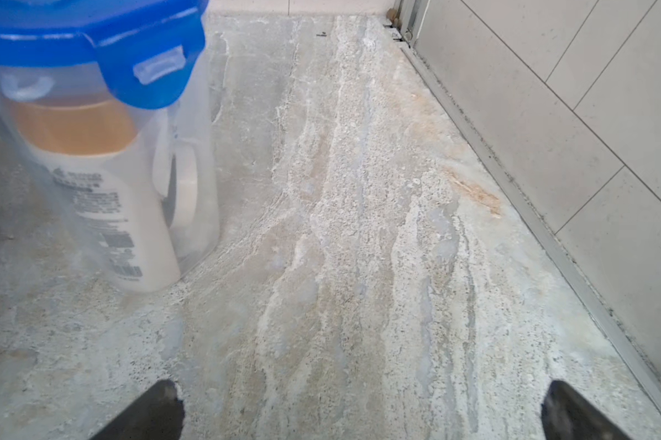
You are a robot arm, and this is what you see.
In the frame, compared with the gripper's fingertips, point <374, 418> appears lower.
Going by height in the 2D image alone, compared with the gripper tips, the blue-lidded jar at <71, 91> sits higher.
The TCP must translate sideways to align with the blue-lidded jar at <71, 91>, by 7.9 centimeters left.
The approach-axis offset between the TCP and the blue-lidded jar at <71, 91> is 4.6 centimeters.
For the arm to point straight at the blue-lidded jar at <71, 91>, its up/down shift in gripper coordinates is 6.3 centimeters up.
